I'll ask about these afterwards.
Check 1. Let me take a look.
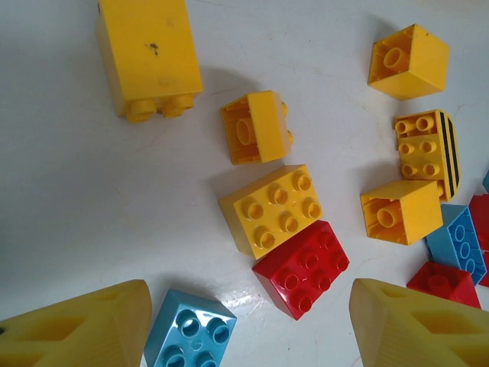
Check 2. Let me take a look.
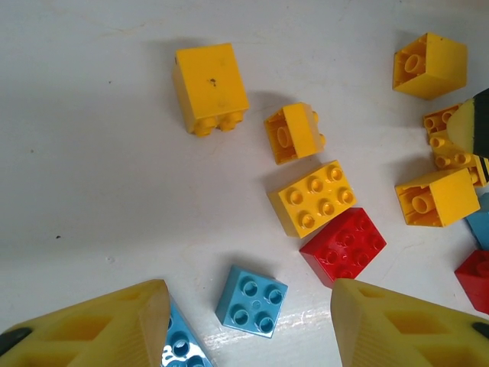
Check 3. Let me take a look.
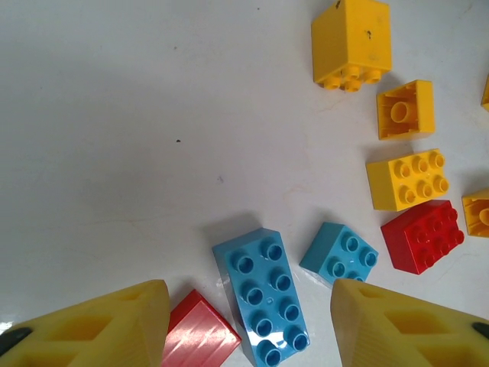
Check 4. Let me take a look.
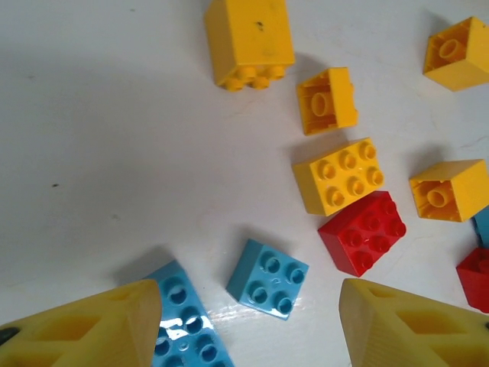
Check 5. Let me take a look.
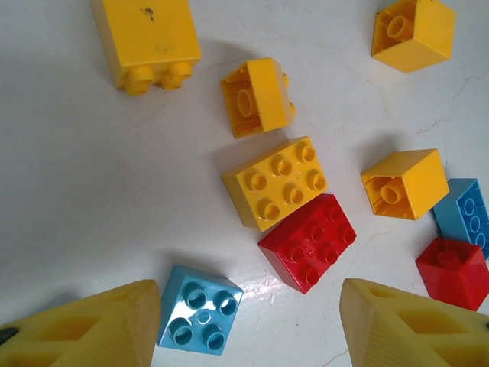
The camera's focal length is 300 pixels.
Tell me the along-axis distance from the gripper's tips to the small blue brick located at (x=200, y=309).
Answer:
about 2.7 cm
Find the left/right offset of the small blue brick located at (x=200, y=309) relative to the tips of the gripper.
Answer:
2.2 cm to the left
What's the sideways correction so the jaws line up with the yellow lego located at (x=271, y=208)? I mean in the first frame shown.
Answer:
1.2 cm to the right
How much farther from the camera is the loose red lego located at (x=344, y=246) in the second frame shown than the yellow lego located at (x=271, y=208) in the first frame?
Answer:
3.8 cm
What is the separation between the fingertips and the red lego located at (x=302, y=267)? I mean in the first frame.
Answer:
about 7.6 cm
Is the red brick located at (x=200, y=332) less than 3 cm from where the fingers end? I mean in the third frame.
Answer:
nope
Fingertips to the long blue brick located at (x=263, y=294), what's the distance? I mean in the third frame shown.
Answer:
about 5.3 cm
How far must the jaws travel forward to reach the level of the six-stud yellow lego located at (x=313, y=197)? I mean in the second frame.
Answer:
about 9.6 cm
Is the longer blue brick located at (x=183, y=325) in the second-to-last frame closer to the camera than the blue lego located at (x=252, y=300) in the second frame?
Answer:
yep
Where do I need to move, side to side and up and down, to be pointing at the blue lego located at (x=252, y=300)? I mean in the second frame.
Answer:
0.2 cm to the right, 6.2 cm down
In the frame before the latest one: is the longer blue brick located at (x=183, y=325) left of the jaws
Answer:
yep
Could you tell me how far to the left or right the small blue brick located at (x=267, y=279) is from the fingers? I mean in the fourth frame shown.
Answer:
1.0 cm to the right
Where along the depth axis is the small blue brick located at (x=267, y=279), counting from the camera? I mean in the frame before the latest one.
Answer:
about 15.4 cm
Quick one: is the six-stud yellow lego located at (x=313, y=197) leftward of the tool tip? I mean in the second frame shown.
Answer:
nope
